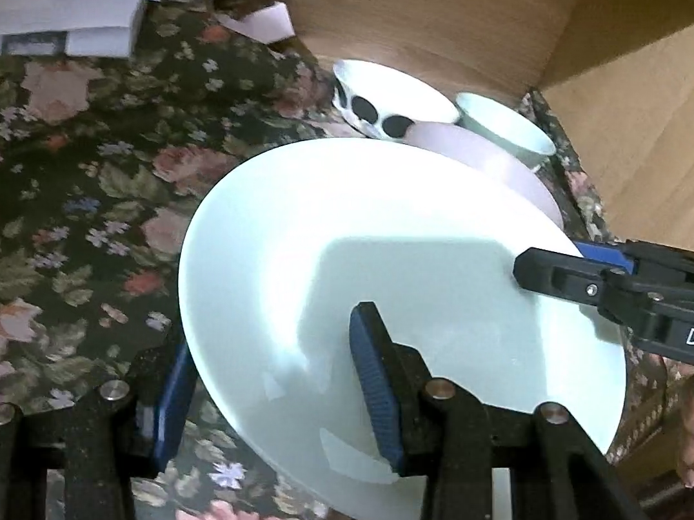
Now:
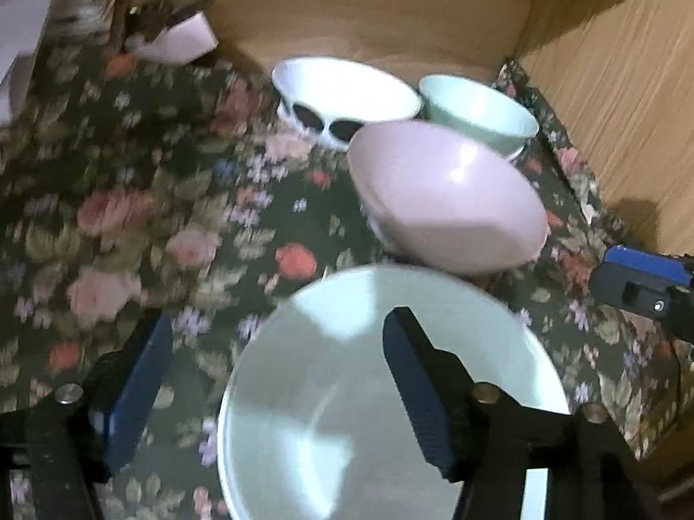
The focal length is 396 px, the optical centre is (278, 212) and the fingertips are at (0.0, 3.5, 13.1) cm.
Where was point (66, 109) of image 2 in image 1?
[160, 62]
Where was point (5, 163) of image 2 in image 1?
[89, 103]
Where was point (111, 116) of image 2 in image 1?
[198, 77]
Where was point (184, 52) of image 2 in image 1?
[265, 34]
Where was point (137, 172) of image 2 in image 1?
[209, 134]
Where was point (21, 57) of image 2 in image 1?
[141, 3]
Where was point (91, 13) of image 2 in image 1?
out of view
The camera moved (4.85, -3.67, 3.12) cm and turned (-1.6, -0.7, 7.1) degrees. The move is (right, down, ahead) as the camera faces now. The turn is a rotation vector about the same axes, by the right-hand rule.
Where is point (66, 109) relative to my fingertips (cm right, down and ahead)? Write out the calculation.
Match in image 1: (160, 62)
Lens distortion: too large to triangulate
Depth by eye ~ 24.2 cm
Right of the camera ~ -14.9 cm
Down from the camera ~ -7.2 cm
From the fingertips = (right, down, depth) - fingertips = (-14.9, -7.2, 24.2) - (0.0, 3.5, 13.1) = (-14.9, -10.7, 11.1) cm
Between the fingers? no
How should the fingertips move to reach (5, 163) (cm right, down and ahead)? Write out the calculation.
Match in image 1: (89, 103)
Lens distortion: too large to triangulate
Depth by eye ~ 23.6 cm
Right of the camera ~ -19.8 cm
Down from the camera ~ -3.5 cm
From the fingertips = (right, down, depth) - fingertips = (-19.8, -3.5, 23.6) - (0.0, 3.5, 13.1) = (-19.8, -7.0, 10.5) cm
Between the fingers? no
